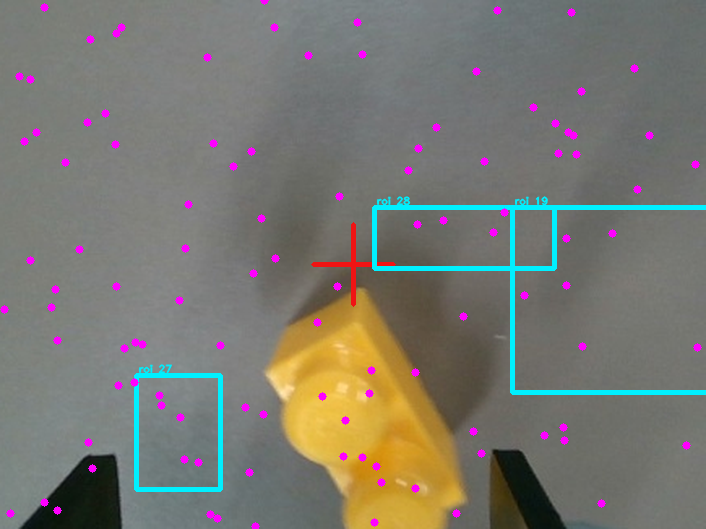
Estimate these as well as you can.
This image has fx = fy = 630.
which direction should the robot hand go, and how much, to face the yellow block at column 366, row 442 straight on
Right by 1.5 cm and up by 0.7 cm.
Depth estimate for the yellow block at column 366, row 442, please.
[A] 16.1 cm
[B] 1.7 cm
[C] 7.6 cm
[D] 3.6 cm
A
